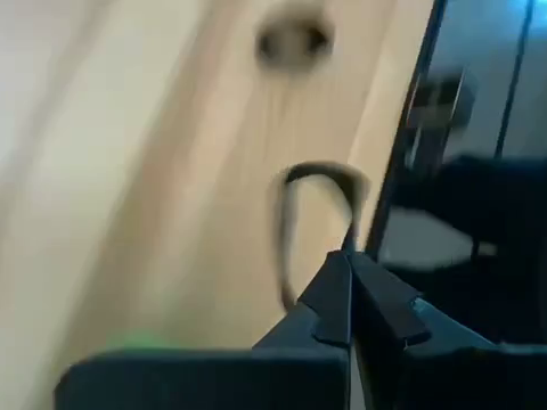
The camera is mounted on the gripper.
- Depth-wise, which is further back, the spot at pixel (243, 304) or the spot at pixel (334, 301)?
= spot at pixel (243, 304)
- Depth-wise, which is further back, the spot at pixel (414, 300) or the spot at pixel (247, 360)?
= spot at pixel (414, 300)
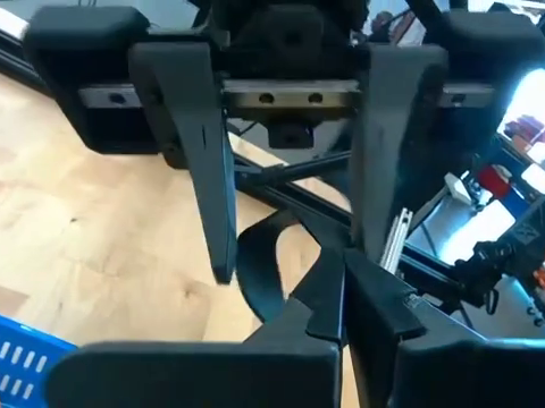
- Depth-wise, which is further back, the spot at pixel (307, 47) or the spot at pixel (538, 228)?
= spot at pixel (538, 228)
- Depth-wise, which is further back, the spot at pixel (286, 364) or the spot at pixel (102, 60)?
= spot at pixel (102, 60)
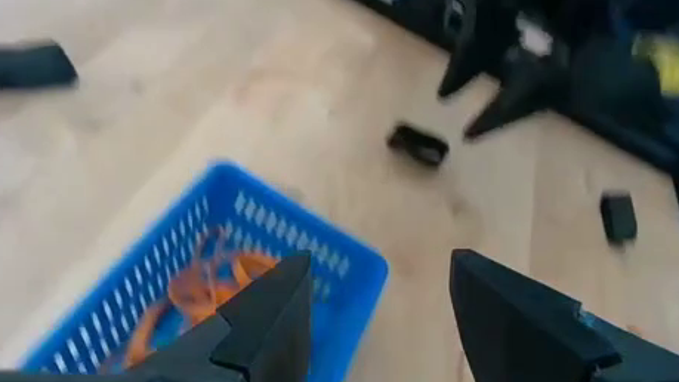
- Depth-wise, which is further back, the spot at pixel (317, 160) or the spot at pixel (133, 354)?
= spot at pixel (317, 160)
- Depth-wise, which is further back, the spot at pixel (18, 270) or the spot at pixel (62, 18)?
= spot at pixel (62, 18)
